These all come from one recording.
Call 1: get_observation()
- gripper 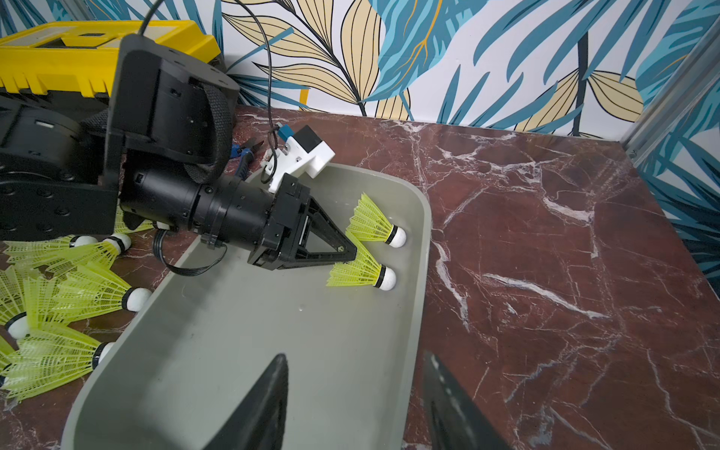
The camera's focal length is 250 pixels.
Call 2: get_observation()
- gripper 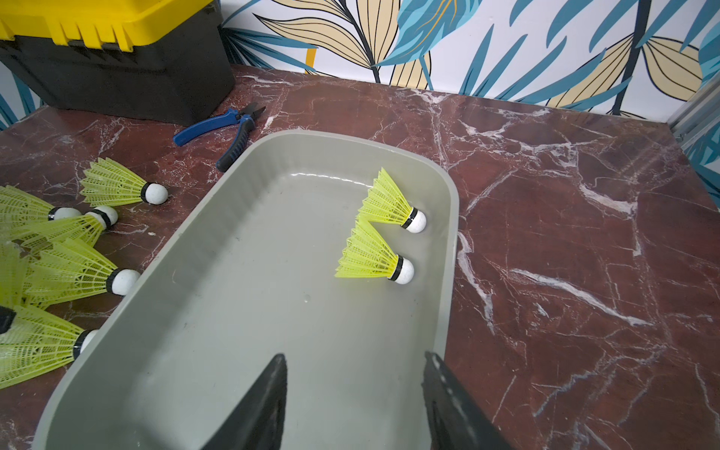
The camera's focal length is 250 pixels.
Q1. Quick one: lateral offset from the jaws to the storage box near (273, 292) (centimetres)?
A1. Left by 9.0 centimetres.

